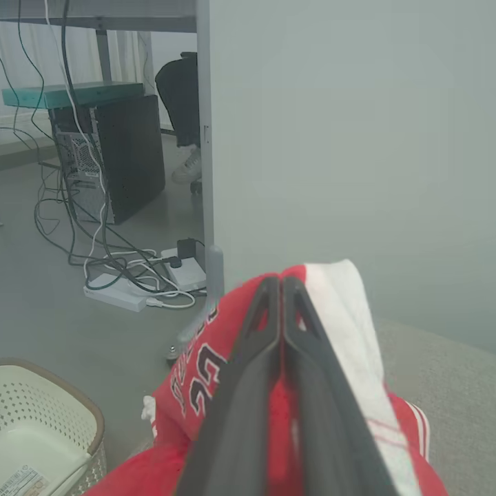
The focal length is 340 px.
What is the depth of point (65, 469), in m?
0.581
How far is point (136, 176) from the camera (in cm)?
152.1
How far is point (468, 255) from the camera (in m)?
0.576
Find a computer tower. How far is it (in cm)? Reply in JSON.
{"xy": [119, 122], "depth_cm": 130.5}
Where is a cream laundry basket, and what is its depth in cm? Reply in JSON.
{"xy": [6, 439], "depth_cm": 59.6}
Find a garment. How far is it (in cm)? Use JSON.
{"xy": [178, 74], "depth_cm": 128.7}
